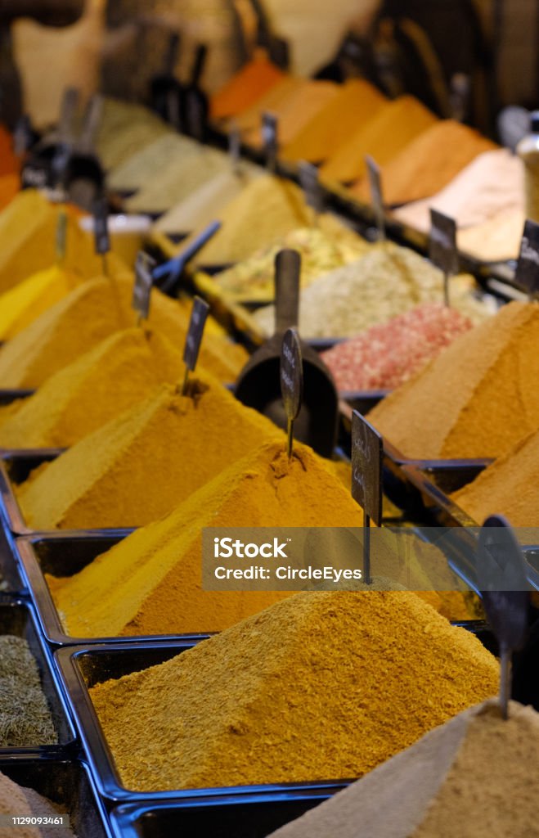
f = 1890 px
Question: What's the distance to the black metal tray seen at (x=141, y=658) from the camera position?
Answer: roughly 1.31 meters

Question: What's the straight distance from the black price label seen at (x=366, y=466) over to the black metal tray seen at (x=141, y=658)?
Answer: roughly 0.21 meters

